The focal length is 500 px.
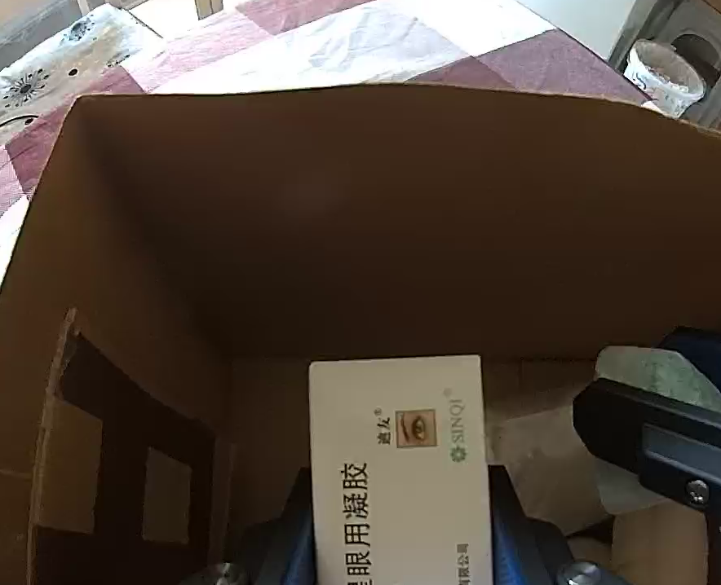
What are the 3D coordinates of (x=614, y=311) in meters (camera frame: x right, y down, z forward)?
(0.094, 0.005, 0.169)

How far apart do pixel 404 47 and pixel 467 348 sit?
0.242 m

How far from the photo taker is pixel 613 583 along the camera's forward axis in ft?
0.210

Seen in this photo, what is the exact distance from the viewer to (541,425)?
0.529 ft

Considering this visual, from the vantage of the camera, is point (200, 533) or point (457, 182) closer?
point (457, 182)

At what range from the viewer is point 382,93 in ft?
0.279

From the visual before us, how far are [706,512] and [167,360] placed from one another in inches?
5.21

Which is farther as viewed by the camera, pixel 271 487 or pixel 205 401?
pixel 271 487

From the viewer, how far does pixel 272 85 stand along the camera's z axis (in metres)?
0.312

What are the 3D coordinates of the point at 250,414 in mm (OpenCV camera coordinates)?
(-48, 52, 209)

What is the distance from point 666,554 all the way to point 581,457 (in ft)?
0.152

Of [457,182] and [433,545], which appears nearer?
[433,545]

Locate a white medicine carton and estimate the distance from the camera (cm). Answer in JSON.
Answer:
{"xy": [404, 540], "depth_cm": 8.9}

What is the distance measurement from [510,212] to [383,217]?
3.1cm

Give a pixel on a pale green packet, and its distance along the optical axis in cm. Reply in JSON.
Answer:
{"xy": [657, 377], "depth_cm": 10.0}

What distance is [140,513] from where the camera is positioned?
9.9 cm

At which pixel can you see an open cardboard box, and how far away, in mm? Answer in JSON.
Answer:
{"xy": [335, 230], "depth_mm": 126}

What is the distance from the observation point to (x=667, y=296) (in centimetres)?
15.5

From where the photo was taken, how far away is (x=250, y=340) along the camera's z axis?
19.7 centimetres

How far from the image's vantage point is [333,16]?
0.353m
